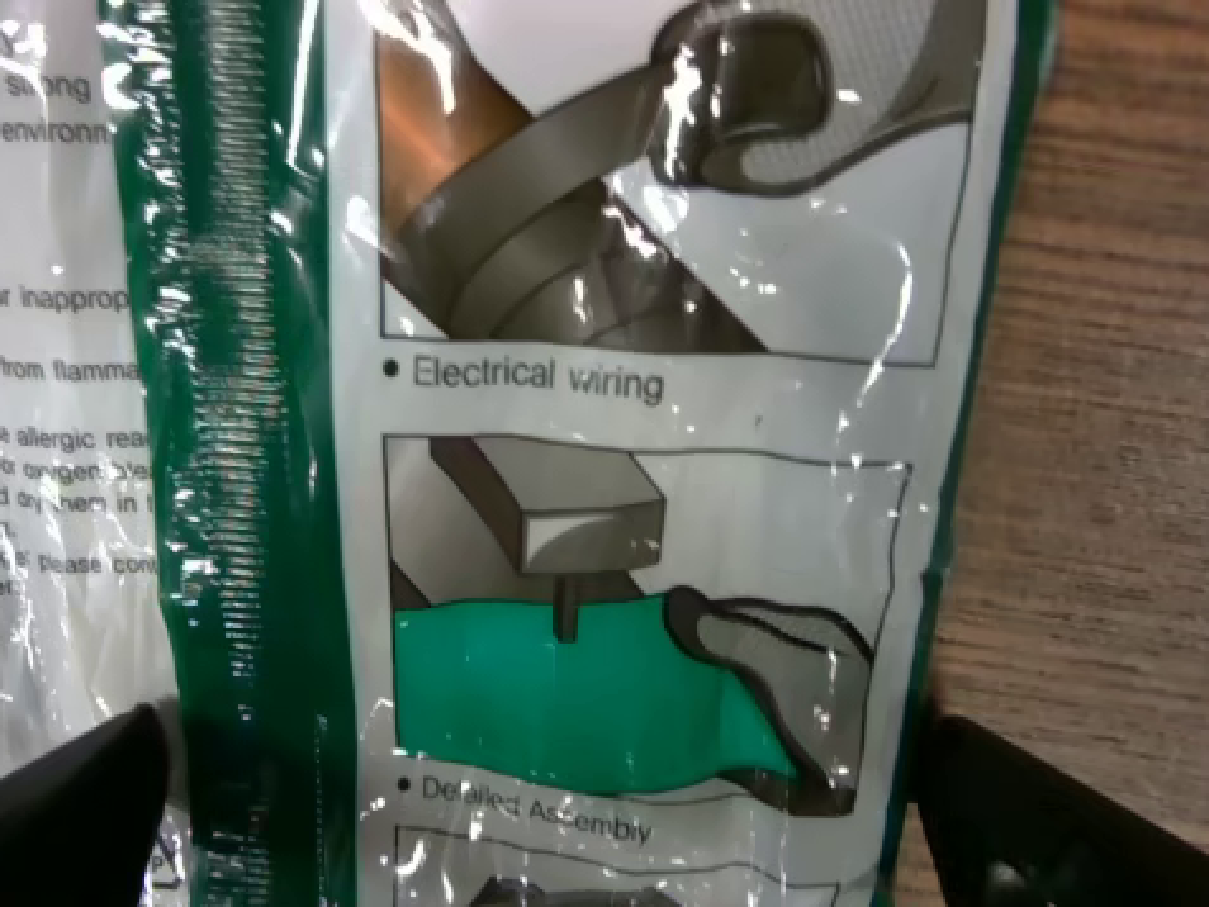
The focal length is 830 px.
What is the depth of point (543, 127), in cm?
7.4
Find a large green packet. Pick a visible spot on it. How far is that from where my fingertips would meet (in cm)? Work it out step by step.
Where the fingertips would meet: pixel (542, 755), depth ≈ 9.5 cm
Large green packet: pixel (561, 262), depth ≈ 7.6 cm
Forward = object depth − fingertip depth = 7.6 − 9.5 = -1.9 cm
Right of the fingertips ≈ 0.2 cm
Down from the fingertips ≈ -5.3 cm
Straight-line distance = √(forward² + right² + down²) = √((-1.9)² + 0.2² + (-5.3)²) = 5.6 cm
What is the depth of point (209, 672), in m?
0.089
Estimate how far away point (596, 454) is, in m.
0.081
